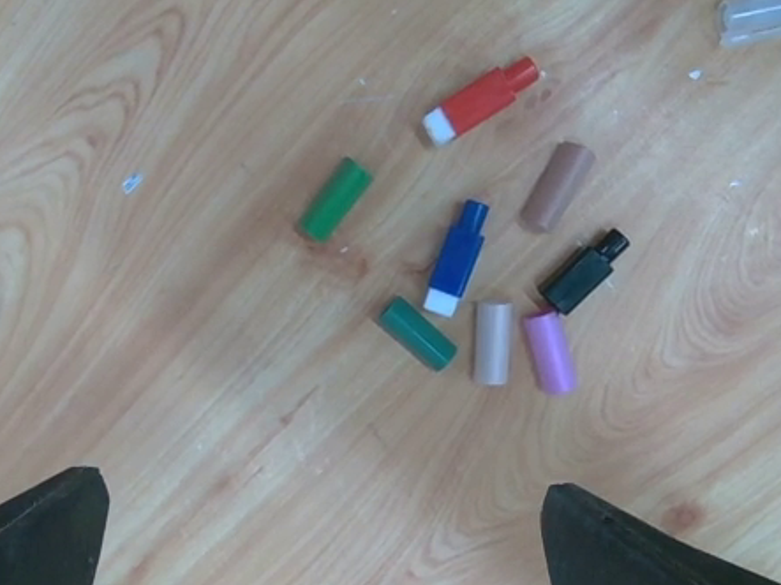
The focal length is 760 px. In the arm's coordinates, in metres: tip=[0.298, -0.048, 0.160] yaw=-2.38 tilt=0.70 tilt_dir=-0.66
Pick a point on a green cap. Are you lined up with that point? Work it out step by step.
Green cap: pixel (404, 321)
Spot straight below the gripper: (371, 375)
Gap right in the picture ~ 0.012 m
Gap up in the picture ~ 0.022 m
Picture right, in the arm's axes = (cos(yaw), sin(yaw)) = (cos(-2.38), sin(-2.38)) = (-0.724, -0.690)
Picture up, in the arm's axes = (-sin(yaw), cos(yaw)) = (0.690, -0.724)
Move = gap right * picture right + gap up * picture up = 0.012 * (-0.724, -0.690) + 0.022 * (0.690, -0.724) = (0.006, -0.024) m
Goal = tip + move = (0.298, -0.048) + (0.006, -0.024) = (0.304, -0.072) m
Distance to move = sqrt(0.006**2 + (-0.024)**2) = 0.025 m
Lined up (within 0.02 m)? 0.025 >= 0.02, so no
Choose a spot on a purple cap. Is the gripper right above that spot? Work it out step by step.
Purple cap: pixel (543, 325)
Spot straight below the gripper: (371, 375)
Gap right in the picture ~ 0.062 m
Gap up in the picture ~ 0.022 m
Picture right, in the arm's axes = (cos(yaw), sin(yaw)) = (cos(-2.38), sin(-2.38)) = (-0.724, -0.690)
Picture up, in the arm's axes = (-sin(yaw), cos(yaw)) = (0.690, -0.724)
Move = gap right * picture right + gap up * picture up = 0.062 * (-0.724, -0.690) + 0.022 * (0.690, -0.724) = (-0.030, -0.059) m
Goal = tip + move = (0.298, -0.048) + (-0.030, -0.059) = (0.268, -0.107) m
Distance to move = sqrt((-0.030)**2 + (-0.059)**2) = 0.066 m
Lined up (within 0.02 m)? 0.066 >= 0.02, so no
